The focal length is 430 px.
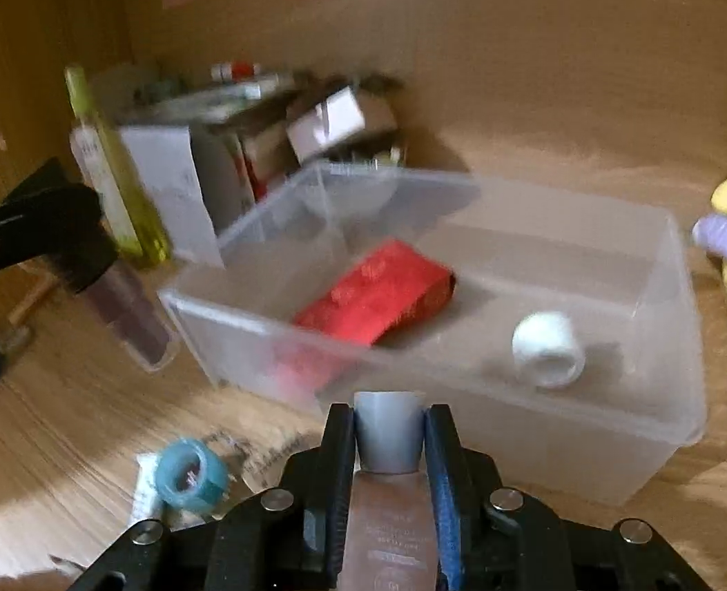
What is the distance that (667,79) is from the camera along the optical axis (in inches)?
9.57

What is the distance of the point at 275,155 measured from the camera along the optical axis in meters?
0.36

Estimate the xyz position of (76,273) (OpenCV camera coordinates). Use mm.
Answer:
(-96, -8, 119)

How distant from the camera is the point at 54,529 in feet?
0.61

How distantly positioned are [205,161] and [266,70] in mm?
145

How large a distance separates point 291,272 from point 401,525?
8.70 inches

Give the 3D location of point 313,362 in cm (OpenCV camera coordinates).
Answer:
(-2.2, 2.9, 18.5)

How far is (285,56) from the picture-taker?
0.38 metres

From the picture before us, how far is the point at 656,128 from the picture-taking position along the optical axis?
27.4 centimetres

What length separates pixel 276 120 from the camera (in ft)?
1.14

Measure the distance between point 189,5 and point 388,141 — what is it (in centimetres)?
29.3

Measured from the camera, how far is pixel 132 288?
0.446 ft

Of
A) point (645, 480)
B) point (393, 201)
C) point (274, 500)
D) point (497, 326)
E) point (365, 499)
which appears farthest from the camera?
point (393, 201)

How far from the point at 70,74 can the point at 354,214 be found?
291mm

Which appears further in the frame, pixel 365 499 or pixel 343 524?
pixel 365 499

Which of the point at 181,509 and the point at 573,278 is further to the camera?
the point at 573,278

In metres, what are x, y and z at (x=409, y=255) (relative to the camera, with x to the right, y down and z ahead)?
(0.030, -0.026, 0.280)

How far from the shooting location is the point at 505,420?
0.15 meters

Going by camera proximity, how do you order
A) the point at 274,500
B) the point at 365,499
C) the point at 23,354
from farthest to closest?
the point at 23,354 > the point at 365,499 > the point at 274,500

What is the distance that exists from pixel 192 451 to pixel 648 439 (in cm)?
21.1

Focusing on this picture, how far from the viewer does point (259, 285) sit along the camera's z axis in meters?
0.28

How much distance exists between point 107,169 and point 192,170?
103mm
